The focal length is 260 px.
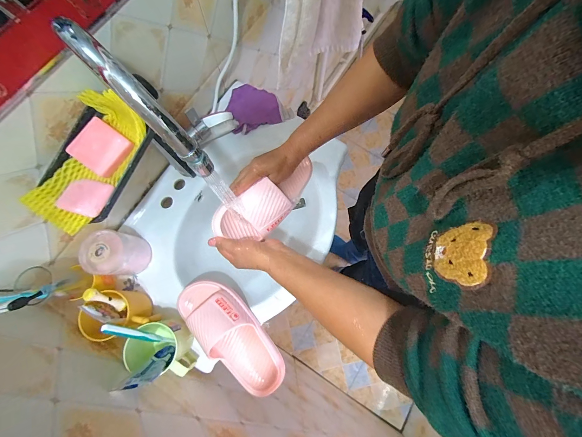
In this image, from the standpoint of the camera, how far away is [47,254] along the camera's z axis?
468mm

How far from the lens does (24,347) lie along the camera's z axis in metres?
0.351

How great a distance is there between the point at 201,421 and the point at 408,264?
17.00 inches

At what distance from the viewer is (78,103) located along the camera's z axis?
0.376 meters

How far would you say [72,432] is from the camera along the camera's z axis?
28.5 cm

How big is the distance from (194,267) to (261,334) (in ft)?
0.744

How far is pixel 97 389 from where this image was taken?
358 mm

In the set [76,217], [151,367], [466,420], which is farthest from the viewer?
[151,367]

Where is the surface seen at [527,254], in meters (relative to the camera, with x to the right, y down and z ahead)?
(0.134, 0.020, 0.149)

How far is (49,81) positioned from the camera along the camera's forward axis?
330 mm

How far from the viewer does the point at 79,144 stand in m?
0.362

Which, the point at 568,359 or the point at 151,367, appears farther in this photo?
the point at 151,367

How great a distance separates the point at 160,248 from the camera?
0.586 m

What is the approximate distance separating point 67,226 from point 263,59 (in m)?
0.659

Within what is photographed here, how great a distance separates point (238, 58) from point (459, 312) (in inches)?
27.42

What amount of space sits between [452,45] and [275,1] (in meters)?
0.597

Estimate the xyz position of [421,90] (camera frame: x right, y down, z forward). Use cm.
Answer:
(12.8, -12.5, 26.0)

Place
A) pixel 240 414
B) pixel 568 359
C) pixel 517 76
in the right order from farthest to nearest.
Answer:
pixel 240 414 → pixel 517 76 → pixel 568 359

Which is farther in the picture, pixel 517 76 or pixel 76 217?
pixel 76 217

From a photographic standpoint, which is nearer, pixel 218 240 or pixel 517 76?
pixel 517 76

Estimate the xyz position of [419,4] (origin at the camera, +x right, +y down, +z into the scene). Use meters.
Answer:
(0.142, -0.236, 0.292)

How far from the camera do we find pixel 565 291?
129mm

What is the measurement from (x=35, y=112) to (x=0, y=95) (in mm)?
42
